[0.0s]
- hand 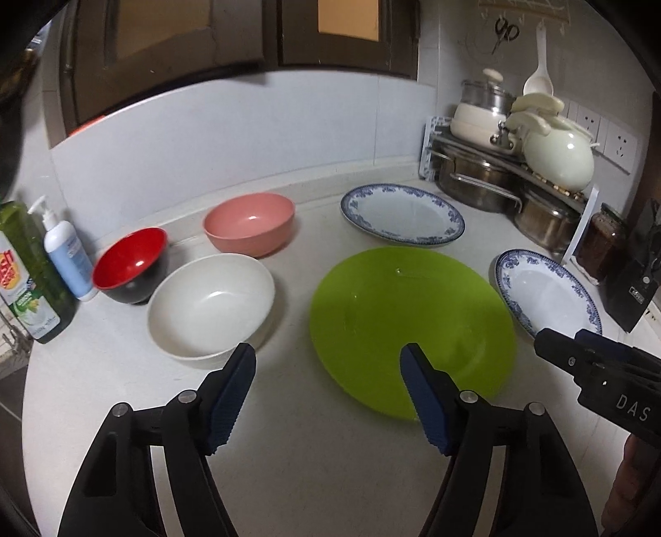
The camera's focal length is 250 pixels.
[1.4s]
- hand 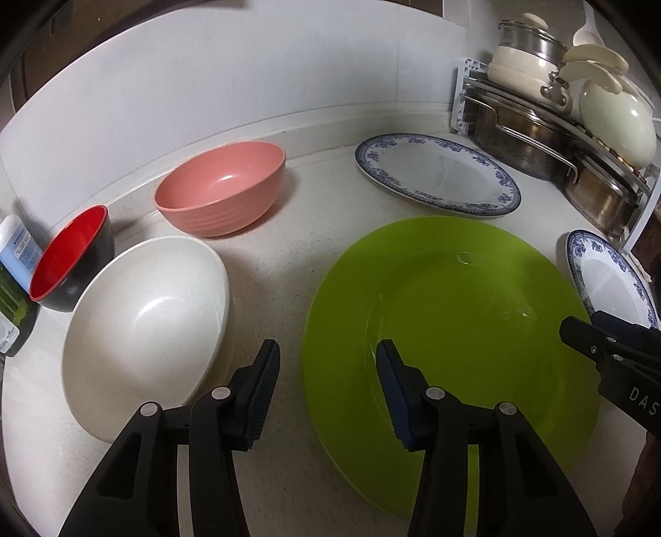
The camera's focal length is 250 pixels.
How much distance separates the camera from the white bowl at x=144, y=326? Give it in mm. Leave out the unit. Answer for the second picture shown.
153
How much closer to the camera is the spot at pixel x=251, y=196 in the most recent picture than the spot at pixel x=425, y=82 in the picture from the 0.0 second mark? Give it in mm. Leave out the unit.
260
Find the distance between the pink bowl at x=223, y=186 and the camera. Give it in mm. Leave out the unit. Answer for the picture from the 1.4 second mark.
234
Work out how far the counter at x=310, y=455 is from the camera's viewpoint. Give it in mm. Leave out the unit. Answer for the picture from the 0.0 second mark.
155
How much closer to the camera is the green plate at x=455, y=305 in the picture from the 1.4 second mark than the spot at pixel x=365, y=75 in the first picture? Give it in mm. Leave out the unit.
190
